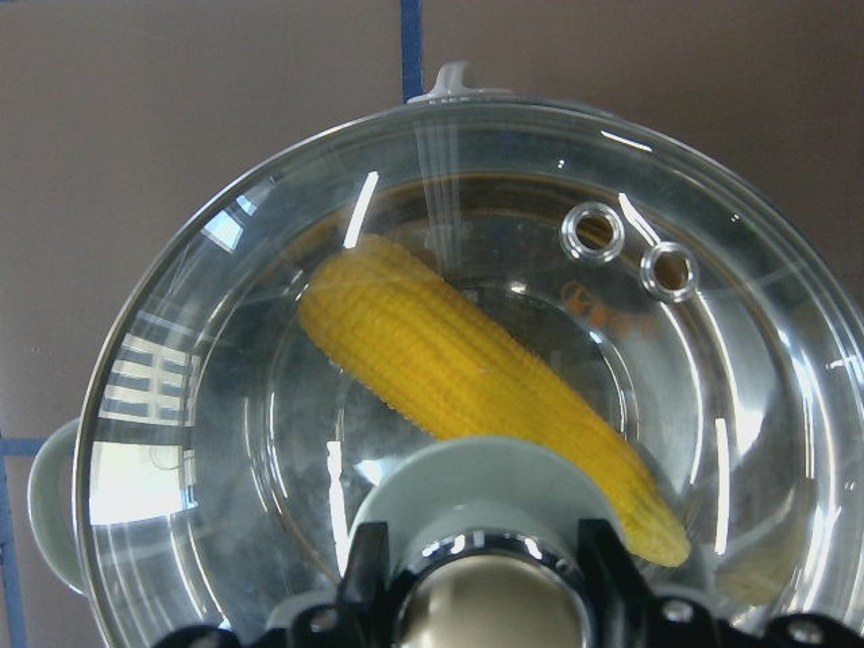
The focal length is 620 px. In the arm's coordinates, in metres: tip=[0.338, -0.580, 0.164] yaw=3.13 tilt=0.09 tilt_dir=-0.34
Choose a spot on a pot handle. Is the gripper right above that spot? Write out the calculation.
Pot handle: pixel (56, 540)
Where the gripper would land: (482, 554)
Gap right in the image: about -0.151 m
Gap up in the image: about -0.019 m (as if seen from straight overhead; perspective puts the point's pixel above the landing spot)
Image right, in the arm's axes = (cos(yaw), sin(yaw)) = (cos(3.13), sin(3.13)) = (-1.000, 0.012)
Image up, in the arm's axes = (-sin(yaw), cos(yaw)) = (-0.012, -1.000)
Move = gap right * image right + gap up * image up = -0.151 * (-1.000, 0.012) + (-0.019) * (-0.012, -1.000) = (0.151, 0.017) m
Goal = tip + move = (0.338, -0.580) + (0.151, 0.017) = (0.489, -0.563) m
Distance to move = sqrt(0.151^2 + 0.017^2) = 0.152 m
Lined up (within 0.02 m)? 0.152 >= 0.02, so no
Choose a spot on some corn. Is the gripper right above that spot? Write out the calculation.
Corn: pixel (397, 327)
Where the gripper would land: (482, 554)
Gap right in the image: about -0.031 m
Gap up in the image: about 0.054 m
Image right, in the arm's axes = (cos(yaw), sin(yaw)) = (cos(3.13), sin(3.13)) = (-1.000, 0.012)
Image up, in the arm's axes = (-sin(yaw), cos(yaw)) = (-0.012, -1.000)
Move = gap right * image right + gap up * image up = -0.031 * (-1.000, 0.012) + 0.054 * (-0.012, -1.000) = (0.030, -0.054) m
Goal = tip + move = (0.338, -0.580) + (0.030, -0.054) = (0.368, -0.634) m
Distance to move = sqrt(0.030^2 + (-0.054)^2) = 0.062 m
Lined up (within 0.02 m)? 0.062 >= 0.02, so no
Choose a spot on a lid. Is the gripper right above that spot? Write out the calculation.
Lid: pixel (628, 262)
Where the gripper would land: (482, 554)
Gap right in the image: about 0.052 m
Gap up in the image: about 0.076 m
Image right, in the arm's axes = (cos(yaw), sin(yaw)) = (cos(3.13), sin(3.13)) = (-1.000, 0.012)
Image up, in the arm's axes = (-sin(yaw), cos(yaw)) = (-0.012, -1.000)
Move = gap right * image right + gap up * image up = 0.052 * (-1.000, 0.012) + 0.076 * (-0.012, -1.000) = (-0.053, -0.075) m
Goal = tip + move = (0.338, -0.580) + (-0.053, -0.075) = (0.285, -0.655) m
Distance to move = sqrt((-0.053)^2 + (-0.075)^2) = 0.092 m
Lined up (within 0.02 m)? 0.092 >= 0.02, so no
